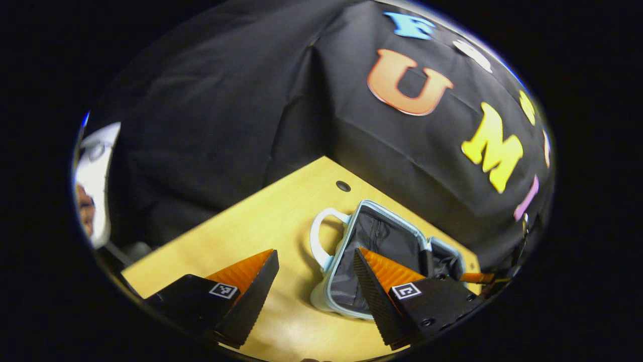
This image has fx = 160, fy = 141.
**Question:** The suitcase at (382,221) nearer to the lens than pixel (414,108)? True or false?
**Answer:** true

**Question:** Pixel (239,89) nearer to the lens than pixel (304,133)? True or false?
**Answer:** true

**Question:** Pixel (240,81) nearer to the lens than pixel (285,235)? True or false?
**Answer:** false

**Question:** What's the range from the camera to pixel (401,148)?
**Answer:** roughly 0.483 m

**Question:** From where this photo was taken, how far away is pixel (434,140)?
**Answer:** roughly 0.426 m

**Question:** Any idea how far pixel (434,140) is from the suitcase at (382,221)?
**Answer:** roughly 0.375 m

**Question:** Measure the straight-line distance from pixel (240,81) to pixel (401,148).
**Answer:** roughly 0.578 m

